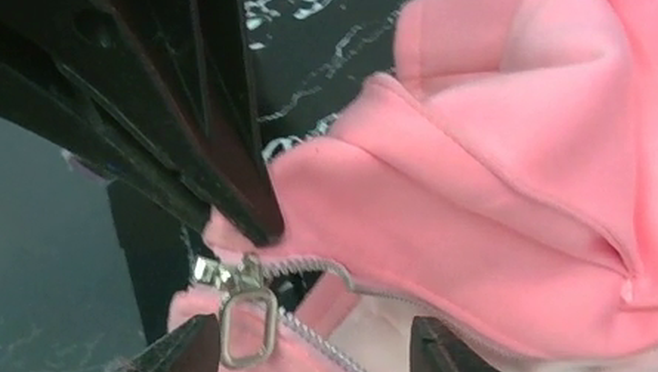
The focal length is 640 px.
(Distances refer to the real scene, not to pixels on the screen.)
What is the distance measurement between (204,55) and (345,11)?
0.29 meters

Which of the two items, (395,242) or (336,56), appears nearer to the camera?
(395,242)

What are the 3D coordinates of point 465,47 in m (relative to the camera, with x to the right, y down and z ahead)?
(0.077, -0.077, 0.368)

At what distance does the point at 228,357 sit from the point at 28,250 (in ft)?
1.43

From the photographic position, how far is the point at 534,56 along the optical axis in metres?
0.28

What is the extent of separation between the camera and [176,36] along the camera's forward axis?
17.8cm

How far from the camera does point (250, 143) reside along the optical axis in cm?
19.6

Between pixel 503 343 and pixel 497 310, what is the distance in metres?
0.01

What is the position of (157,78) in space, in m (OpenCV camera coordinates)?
(-0.040, -0.025, 0.153)

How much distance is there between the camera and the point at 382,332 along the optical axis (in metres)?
0.31

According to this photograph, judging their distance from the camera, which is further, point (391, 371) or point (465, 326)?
point (391, 371)

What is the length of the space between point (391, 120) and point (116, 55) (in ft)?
0.31

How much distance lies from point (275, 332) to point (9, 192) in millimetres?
505

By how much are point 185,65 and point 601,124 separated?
5.42 inches

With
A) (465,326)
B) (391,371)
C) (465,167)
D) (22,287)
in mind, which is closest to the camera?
(465,167)

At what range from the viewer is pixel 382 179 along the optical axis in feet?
0.72

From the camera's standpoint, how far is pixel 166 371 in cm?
10.2

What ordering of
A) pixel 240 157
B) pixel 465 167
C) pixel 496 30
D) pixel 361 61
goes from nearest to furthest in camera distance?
pixel 240 157
pixel 465 167
pixel 496 30
pixel 361 61

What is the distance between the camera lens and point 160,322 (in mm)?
442

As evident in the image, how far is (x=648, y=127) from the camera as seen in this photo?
0.28m

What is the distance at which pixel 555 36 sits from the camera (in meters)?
0.28

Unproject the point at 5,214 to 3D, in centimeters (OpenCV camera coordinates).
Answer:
(-29.5, 2.7, 59.0)

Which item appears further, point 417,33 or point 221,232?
point 417,33
